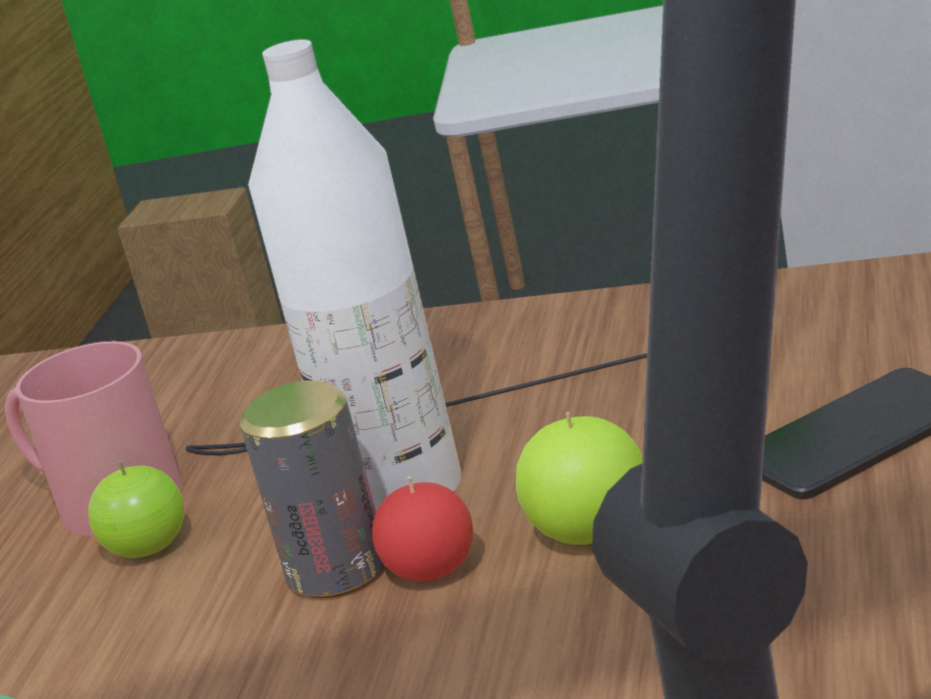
Q1. What's the range from the camera to the can at x=312, y=487?
A1. 104.3 centimeters

Q2. Depth estimate for the mug at x=88, y=423, please.
A2. 117.5 centimeters

Q3. distance camera the spot at pixel x=263, y=97
A3. 422.5 centimeters

Q4. How far from the camera would you say the phone at x=849, y=434 is?
A4. 111.4 centimeters

Q5. Does the bottle at x=348, y=275 sit beyond the 60 centimeters mark from the camera?
A5. Yes

Q6. Find the difference in distance from the camera, the spot at pixel x=433, y=424 versus the spot at pixel x=866, y=694.
A6. 24.5 centimeters

Q7. Can you tell how far the spot at pixel x=320, y=355 is from the camera?
A7. 110.4 centimeters

Q8. What's the distance to the spot at pixel x=130, y=642 from the camera position?
A8. 108.2 centimeters

